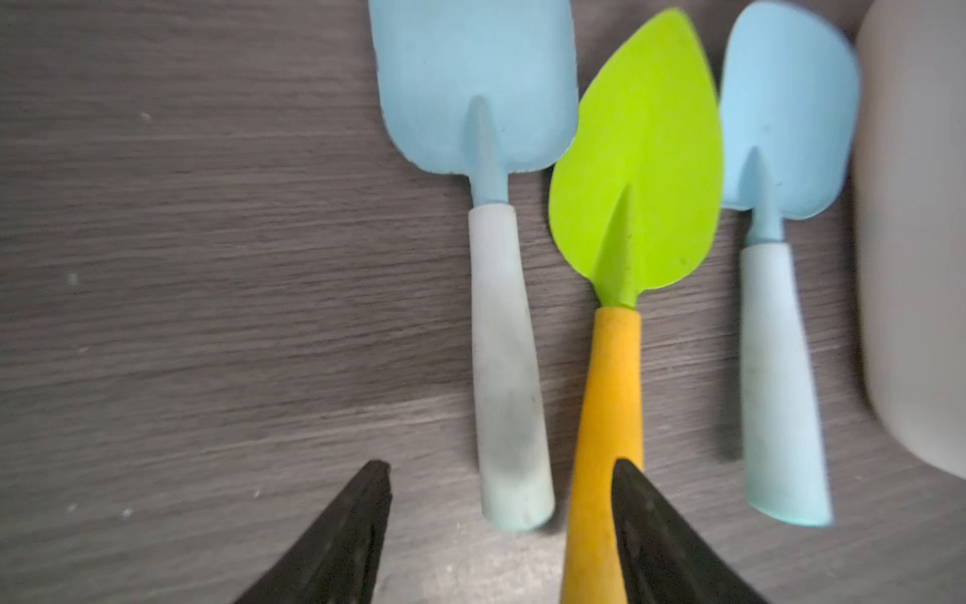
Q: How much reach is still needed along the approach axis to get level with the yellow handle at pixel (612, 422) (cm)?
A: around 2.2 centimeters
Q: Can you tell me the distance from the gripper's fingers to the blue shovel at pixel (478, 61) (cm)?
A: around 13.0 centimeters
Q: Sideways distance, fingertips to the yellow handle (cm)?
A: right 4.1 centimeters
